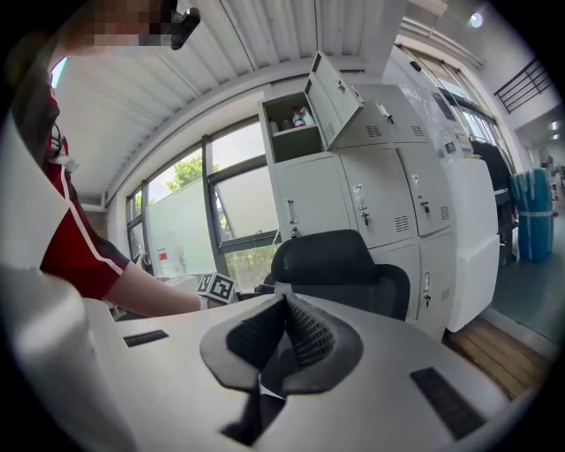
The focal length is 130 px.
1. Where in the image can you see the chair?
(331, 265)
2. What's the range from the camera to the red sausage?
There isn't a red sausage in this view.
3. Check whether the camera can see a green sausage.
No.
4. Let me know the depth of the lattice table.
I don't see the lattice table anywhere in the frame.
